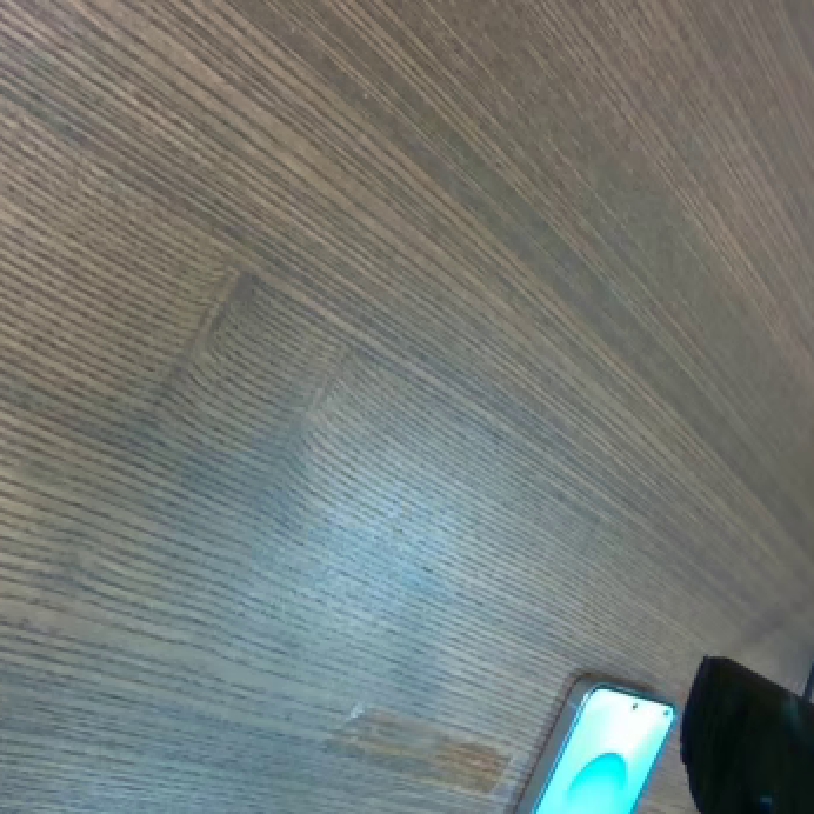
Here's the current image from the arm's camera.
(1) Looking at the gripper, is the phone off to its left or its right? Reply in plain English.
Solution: Relative to the gripper, the phone is on the right.
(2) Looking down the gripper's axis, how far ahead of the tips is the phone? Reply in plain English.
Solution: To be level with the phone, the gripper must still advance 14.2 centimetres.
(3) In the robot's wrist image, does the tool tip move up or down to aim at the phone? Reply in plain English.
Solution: In the camera picture, the jaws need to travel toward the phone by going down.
